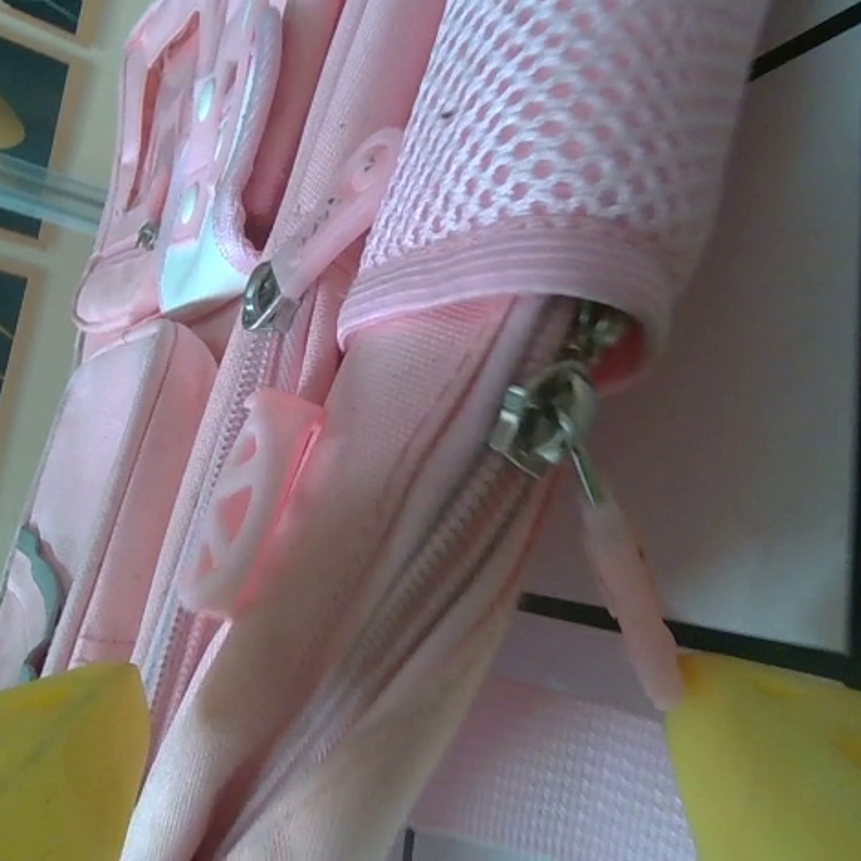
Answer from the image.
What horizontal-and-vertical displacement aligns the gripper with the strap at (x=546, y=773)? Measure in inches. Format: JSON Use signs: + is right and up.
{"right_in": 1.1, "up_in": -1.8}
What forward distance along the tool axis separates the fingertips from the bag at (x=526, y=138)? Measure in inches. Format: JSON
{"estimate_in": 0.9}
Where's the bag at (x=526, y=138) relative to the claw, left or right? Format: JSON
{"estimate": "right"}
Quick one: in the hand's frame, is the bag at (x=526, y=138) up or down from the tool line, and how far? Measure in inches. Format: JSON Count up as positive.
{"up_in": 2.6}
How far forward, along the gripper's axis, is the strap at (x=546, y=773) from the tips of the jaws? Measure in inches. Format: JSON
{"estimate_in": 1.0}
